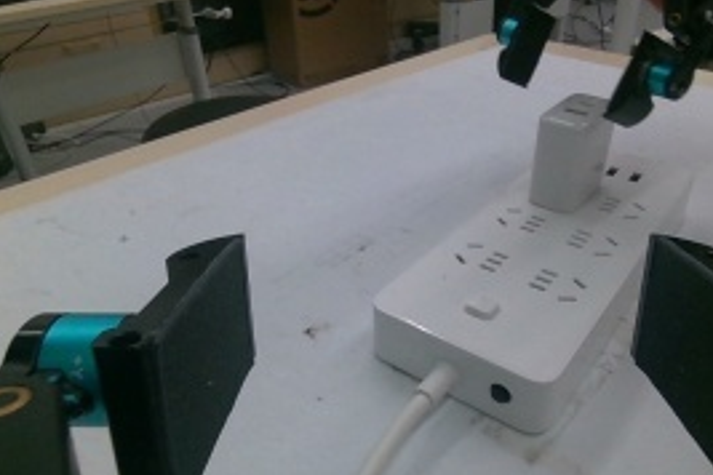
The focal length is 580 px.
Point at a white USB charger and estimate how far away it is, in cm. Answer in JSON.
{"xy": [572, 150], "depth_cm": 29.2}
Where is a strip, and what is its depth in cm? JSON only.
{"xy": [522, 278], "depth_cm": 26.5}
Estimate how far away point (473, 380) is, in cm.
23.2
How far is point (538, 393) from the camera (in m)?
0.216
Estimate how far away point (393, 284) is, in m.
0.264
